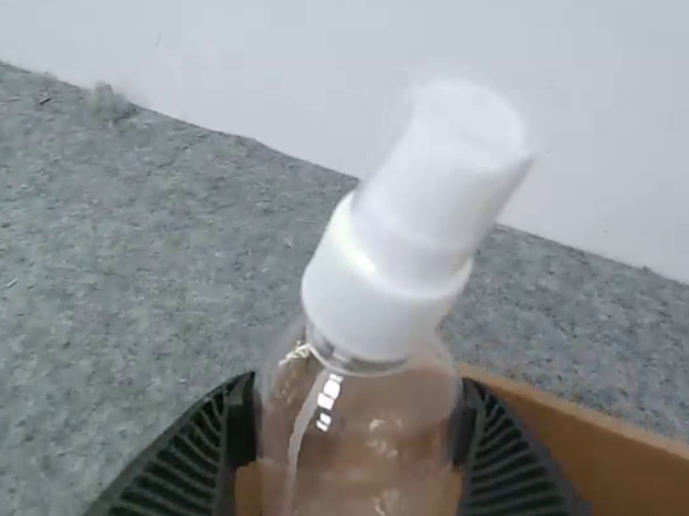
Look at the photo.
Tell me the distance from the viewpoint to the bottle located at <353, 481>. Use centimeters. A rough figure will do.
11 cm

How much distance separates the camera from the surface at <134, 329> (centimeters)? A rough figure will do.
26 cm

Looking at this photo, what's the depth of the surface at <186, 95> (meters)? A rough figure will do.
0.37 m

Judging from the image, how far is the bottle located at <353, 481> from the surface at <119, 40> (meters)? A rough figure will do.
0.34 m

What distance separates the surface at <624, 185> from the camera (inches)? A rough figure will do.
10 in

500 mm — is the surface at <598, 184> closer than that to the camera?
yes

